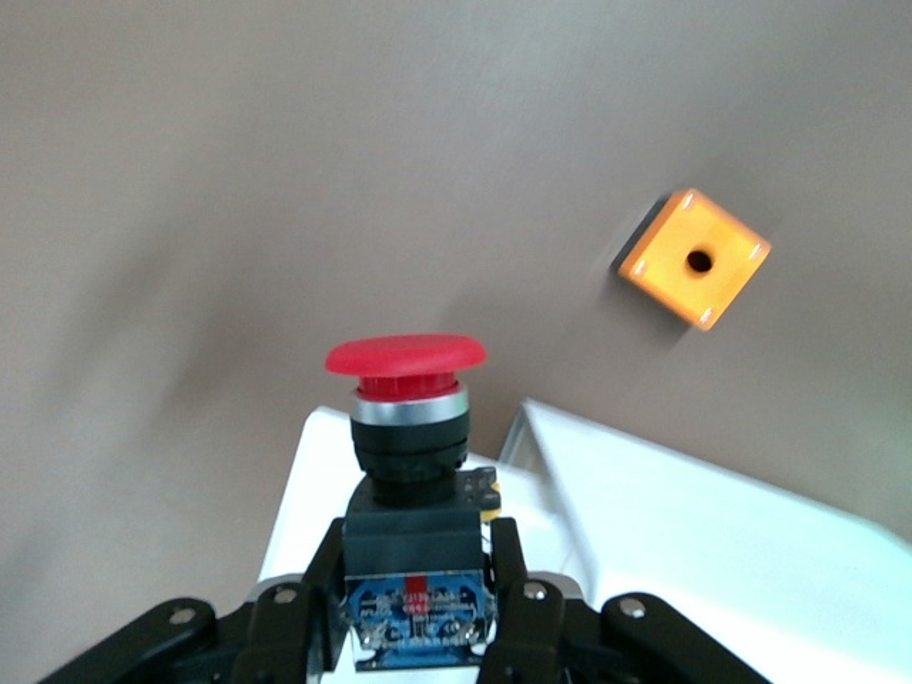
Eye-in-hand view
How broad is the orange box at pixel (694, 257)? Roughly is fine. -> 0.08 m.
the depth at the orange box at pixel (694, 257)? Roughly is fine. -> 0.41 m.
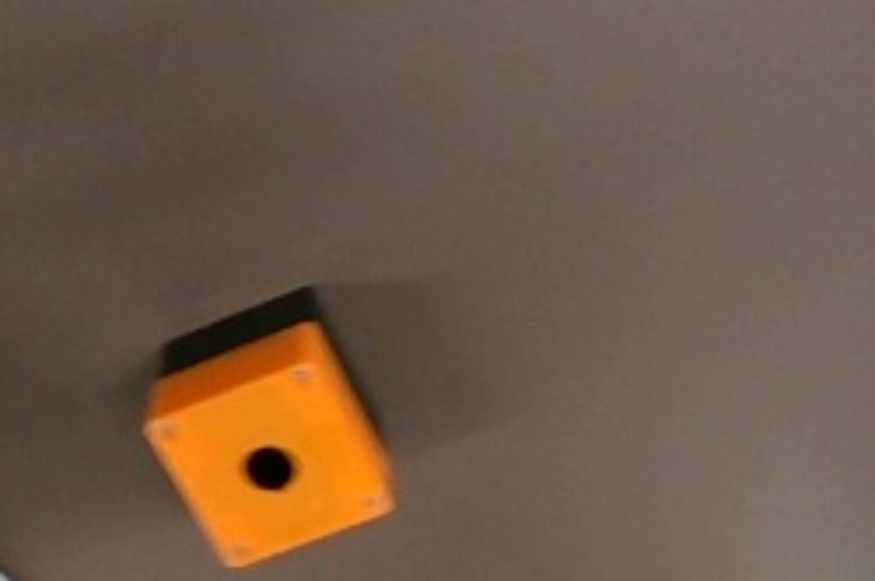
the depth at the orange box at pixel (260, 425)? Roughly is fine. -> 0.53 m.
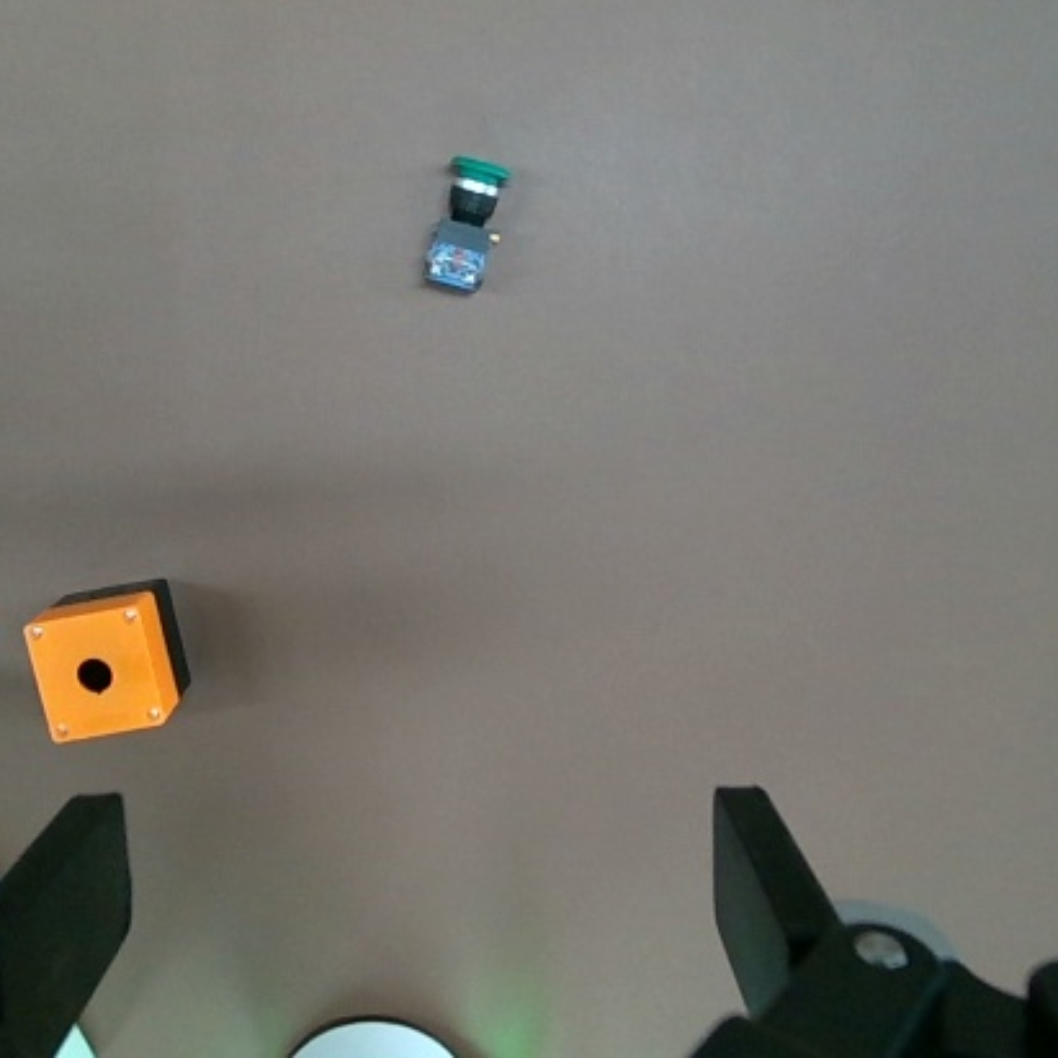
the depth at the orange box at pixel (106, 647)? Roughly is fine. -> 0.61 m.
